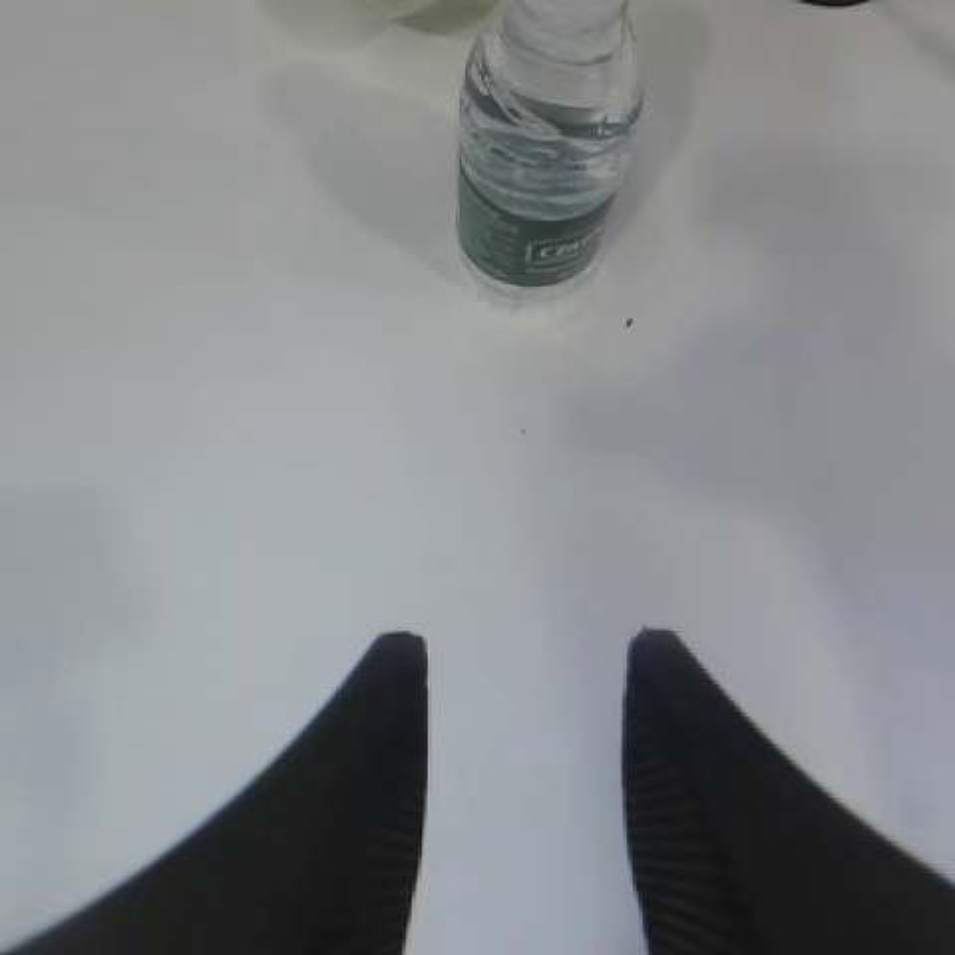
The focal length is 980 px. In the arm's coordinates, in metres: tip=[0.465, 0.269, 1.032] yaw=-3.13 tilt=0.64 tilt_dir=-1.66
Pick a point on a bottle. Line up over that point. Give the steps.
Bottle: at (548, 162)
Spot straight below the gripper: (467, 713)
Gap right in the image ≈ 0.019 m
Gap up in the image ≈ 0.169 m
Image right, in the arm's axes = (cos(yaw), sin(yaw)) = (cos(-3.13), sin(-3.13)) = (-1.000, -0.012)
Image up, in the arm's axes = (-sin(yaw), cos(yaw)) = (0.012, -1.000)
Move = gap right * image right + gap up * image up = 0.019 * (-1.000, -0.012) + 0.169 * (0.012, -1.000) = (-0.017, -0.169) m
New position = tip + move = (0.465, 0.269) + (-0.017, -0.169) = (0.448, 0.100) m
Length of the move = sqrt((-0.017)^2 + (-0.169)^2) = 0.170 m
Already lined up (within 0.02 m)? 0.170 >= 0.02, so no
